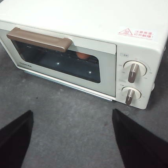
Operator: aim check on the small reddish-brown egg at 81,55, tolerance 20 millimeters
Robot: no
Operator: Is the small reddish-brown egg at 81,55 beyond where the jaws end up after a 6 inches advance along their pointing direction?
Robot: yes
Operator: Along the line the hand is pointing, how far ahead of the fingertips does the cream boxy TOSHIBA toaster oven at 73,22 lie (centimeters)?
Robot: about 22.4 centimeters
